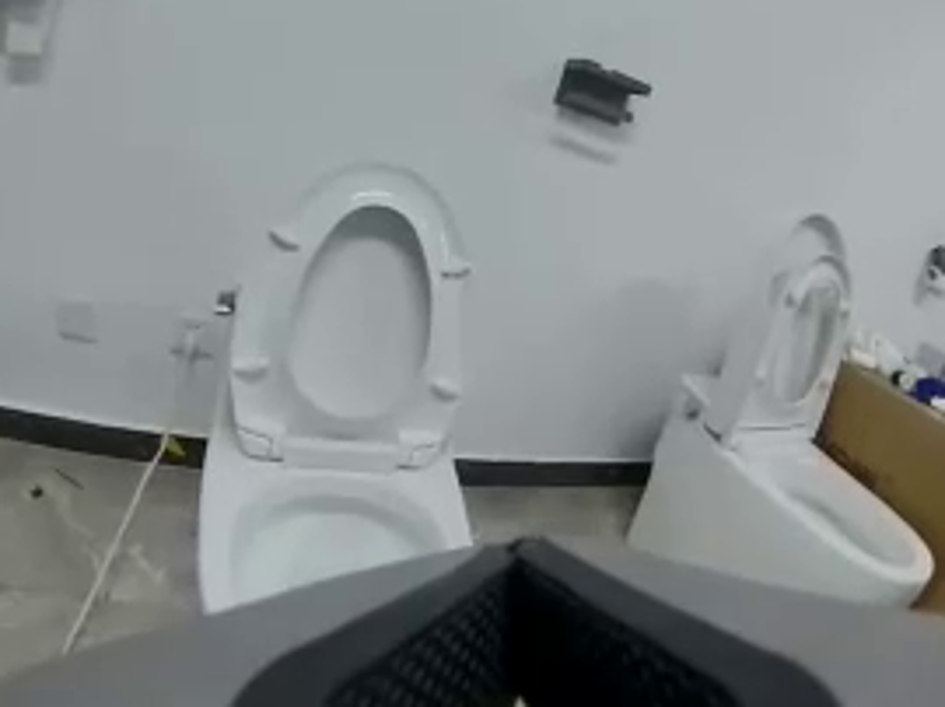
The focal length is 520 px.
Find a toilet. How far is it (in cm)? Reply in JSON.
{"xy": [327, 456], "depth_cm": 73.5}
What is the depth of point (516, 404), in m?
1.32
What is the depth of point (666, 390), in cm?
146.4
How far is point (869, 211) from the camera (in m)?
1.50
